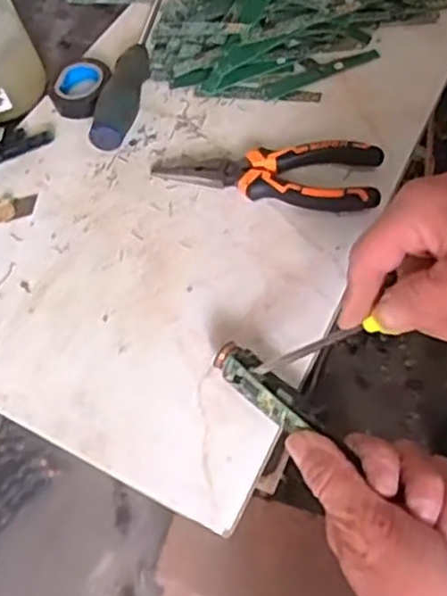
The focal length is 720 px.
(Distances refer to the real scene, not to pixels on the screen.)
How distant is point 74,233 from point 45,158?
0.265 feet

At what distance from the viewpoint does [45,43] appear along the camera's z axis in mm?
624

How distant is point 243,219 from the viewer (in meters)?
0.479

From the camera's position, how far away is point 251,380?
402 millimetres

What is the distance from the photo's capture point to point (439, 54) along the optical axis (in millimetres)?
524

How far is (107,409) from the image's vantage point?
1.399 ft

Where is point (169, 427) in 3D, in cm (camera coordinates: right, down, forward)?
(-2.9, 6.7, 41.5)

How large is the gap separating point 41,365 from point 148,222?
116 millimetres

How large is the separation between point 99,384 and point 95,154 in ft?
0.595

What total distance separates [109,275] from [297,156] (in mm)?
149

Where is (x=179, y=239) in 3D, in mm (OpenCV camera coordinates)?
(-29, -40, 480)

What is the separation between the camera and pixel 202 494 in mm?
397

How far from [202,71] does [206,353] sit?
23.7 cm

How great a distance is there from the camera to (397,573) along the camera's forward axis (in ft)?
1.082

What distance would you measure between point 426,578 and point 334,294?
165 mm

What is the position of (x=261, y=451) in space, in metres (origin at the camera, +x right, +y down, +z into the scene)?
(0.021, 0.078, 0.400)

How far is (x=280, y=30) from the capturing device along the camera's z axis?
21.02 inches

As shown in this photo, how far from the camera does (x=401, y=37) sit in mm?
542
